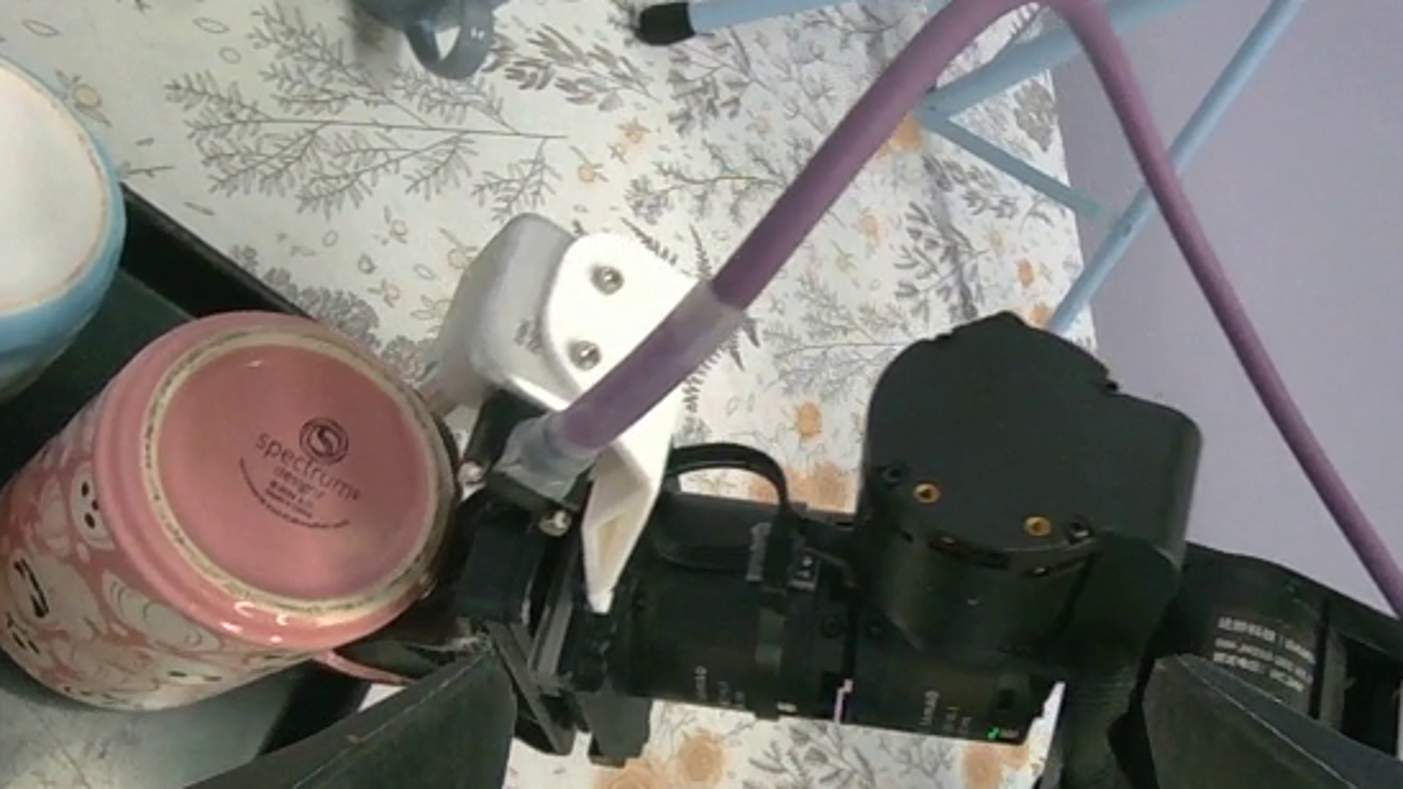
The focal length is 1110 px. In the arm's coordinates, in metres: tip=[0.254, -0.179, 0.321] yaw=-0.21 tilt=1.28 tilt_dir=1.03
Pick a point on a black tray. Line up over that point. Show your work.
Black tray: at (34, 764)
Going straight down, the gripper lands at: (136, 746)
Offset right in the image: about -0.026 m
Offset up in the image: about -0.008 m
Image right, in the arm's axes = (cos(yaw), sin(yaw)) = (cos(-0.21), sin(-0.21)) = (0.978, -0.208)
Image up, in the arm's axes = (-sin(yaw), cos(yaw)) = (0.208, 0.978)
Move = offset right * image right + offset up * image up = -0.026 * (0.978, -0.208) + (-0.008) * (0.208, 0.978) = (-0.027, -0.002) m
Target = tip + move = (0.254, -0.179) + (-0.027, -0.002) = (0.227, -0.181) m
Distance to move = sqrt((-0.027)^2 + (-0.002)^2) = 0.027 m
Lined up to begin with (within 0.02 m)? 0.027 >= 0.02, so no
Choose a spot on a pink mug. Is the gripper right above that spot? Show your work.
Pink mug: at (216, 528)
Going straight down, the gripper lands at: (136, 746)
Offset right in the image: about -0.028 m (as if seen from straight overhead; perspective puts the point's pixel right of the landing spot)
Offset up in the image: about 0.042 m
Image right, in the arm's axes = (cos(yaw), sin(yaw)) = (cos(-0.21), sin(-0.21)) = (0.978, -0.208)
Image up, in the arm's axes = (-sin(yaw), cos(yaw)) = (0.208, 0.978)
Move = offset right * image right + offset up * image up = -0.028 * (0.978, -0.208) + 0.042 * (0.208, 0.978) = (-0.019, 0.047) m
Target = tip + move = (0.254, -0.179) + (-0.019, 0.047) = (0.235, -0.132) m
Distance to move = sqrt((-0.019)^2 + 0.047^2) = 0.051 m
Lined up (within 0.02 m)? 0.051 >= 0.02, so no
